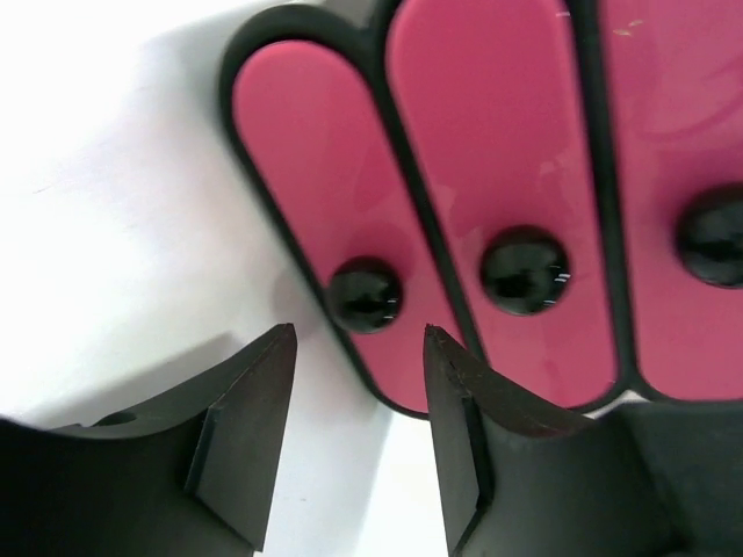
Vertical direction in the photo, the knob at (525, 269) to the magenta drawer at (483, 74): up.
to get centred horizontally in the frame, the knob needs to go left.
